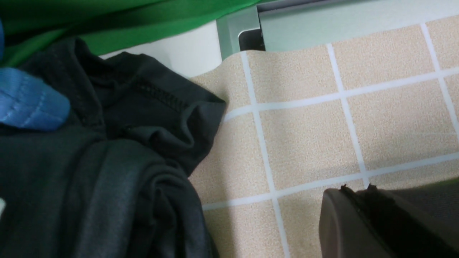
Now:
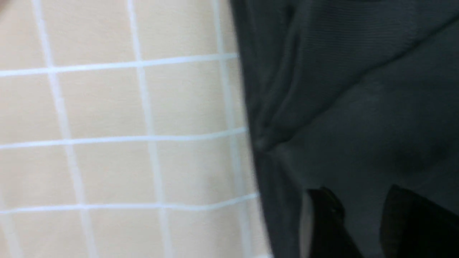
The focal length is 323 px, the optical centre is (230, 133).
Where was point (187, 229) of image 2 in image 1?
out of view
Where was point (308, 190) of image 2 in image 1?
on the gripper
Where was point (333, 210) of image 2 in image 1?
on the gripper
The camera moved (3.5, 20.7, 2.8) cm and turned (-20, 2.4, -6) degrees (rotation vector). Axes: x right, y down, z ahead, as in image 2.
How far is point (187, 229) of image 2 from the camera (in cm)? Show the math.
In image 1: out of view, so can't triangulate
Estimated depth: about 19.3 cm
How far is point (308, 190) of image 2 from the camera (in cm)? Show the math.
In image 1: it moves with the camera, so can't triangulate
Estimated depth: about 11.2 cm
